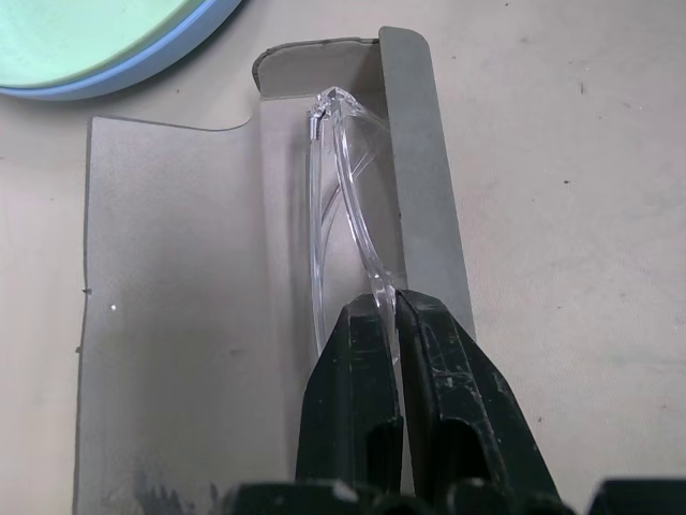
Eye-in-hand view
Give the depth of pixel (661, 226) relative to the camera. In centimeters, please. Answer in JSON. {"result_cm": 12.0}
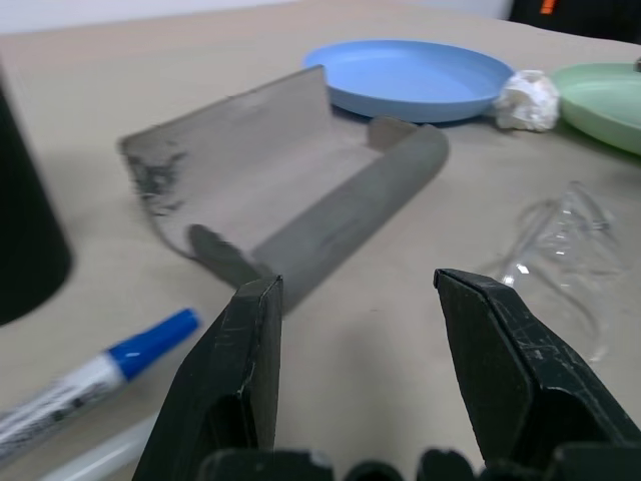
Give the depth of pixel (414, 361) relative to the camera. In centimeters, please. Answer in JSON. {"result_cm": 13.6}
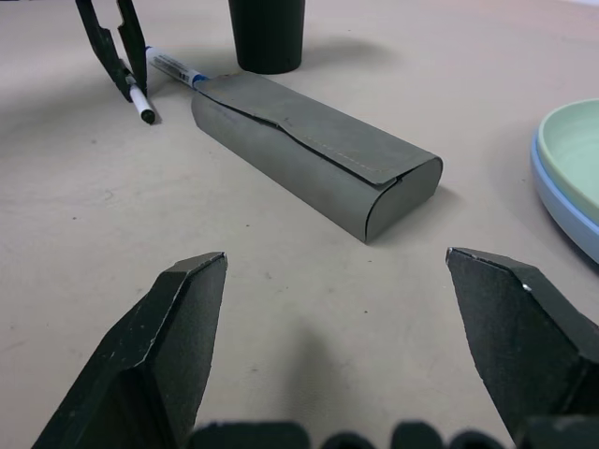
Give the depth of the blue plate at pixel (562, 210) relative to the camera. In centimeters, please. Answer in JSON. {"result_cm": 14.4}
